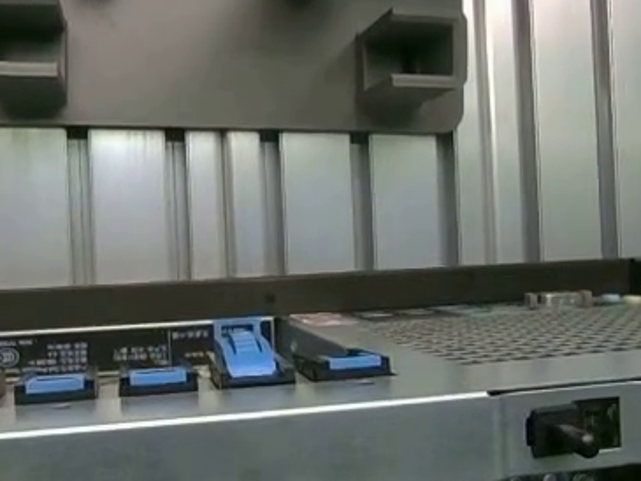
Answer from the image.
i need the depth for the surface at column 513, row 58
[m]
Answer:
Approx. 0.327 m.
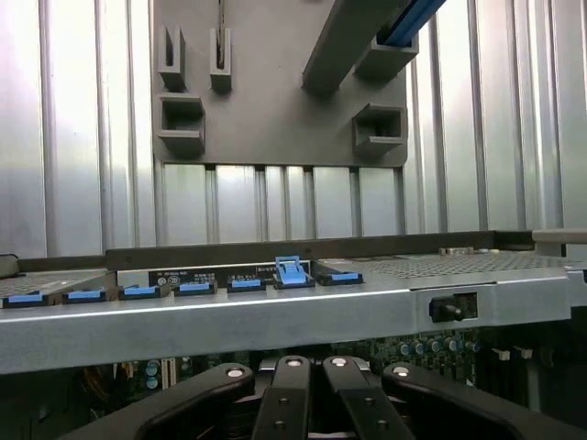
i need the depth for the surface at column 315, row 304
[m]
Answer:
Approx. 0.126 m.
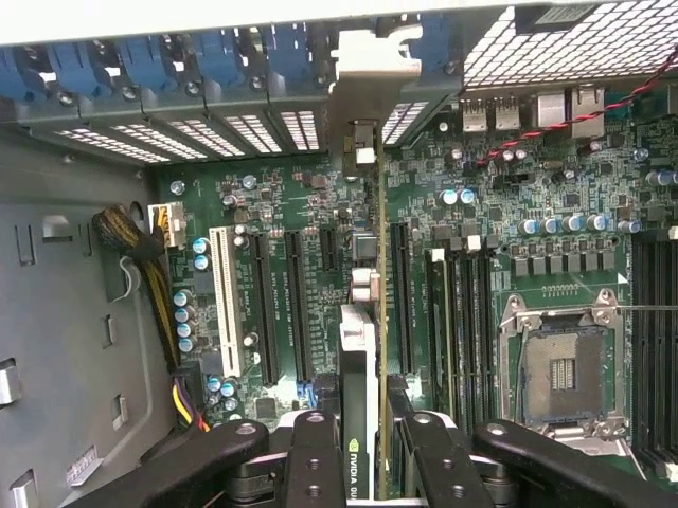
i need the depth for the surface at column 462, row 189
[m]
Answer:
Approx. 0.237 m.
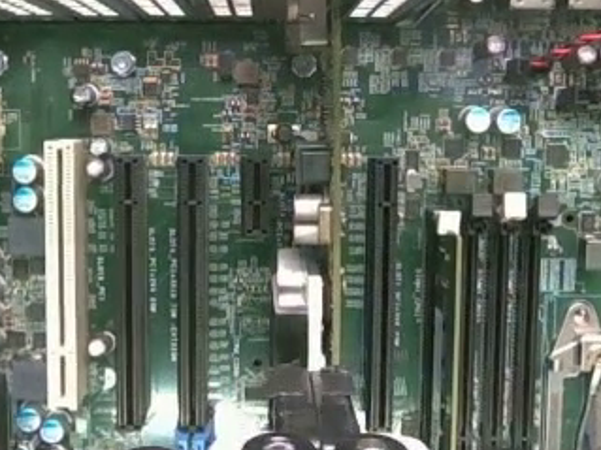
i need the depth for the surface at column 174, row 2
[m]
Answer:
Approx. 0.196 m.
